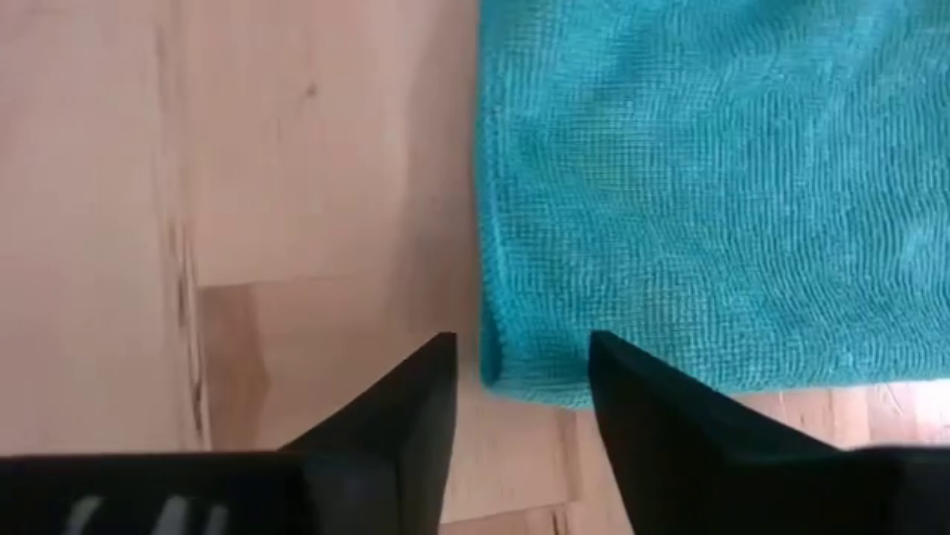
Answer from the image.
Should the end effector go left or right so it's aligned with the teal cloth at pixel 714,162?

Easy: right.

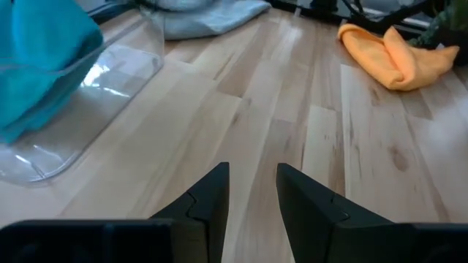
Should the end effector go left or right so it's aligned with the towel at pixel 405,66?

Easy: right.

